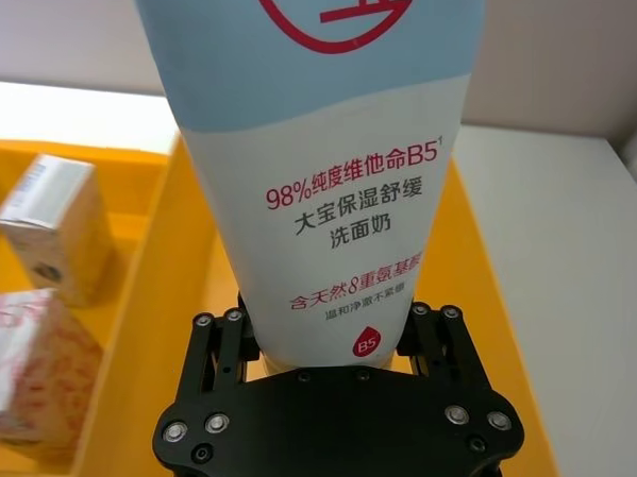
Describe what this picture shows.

A black gripper holds a white and light blue tube with Chinese writing above orange bins, with two small boxes in the bin on the left.

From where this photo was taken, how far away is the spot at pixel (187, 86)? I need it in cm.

Approx. 7.1 centimeters

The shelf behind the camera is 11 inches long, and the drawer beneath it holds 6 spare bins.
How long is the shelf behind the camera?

11 inches

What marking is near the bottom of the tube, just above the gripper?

A red drop with B5 in it

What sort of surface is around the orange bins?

The orange bins are on a plain, whitish surface.

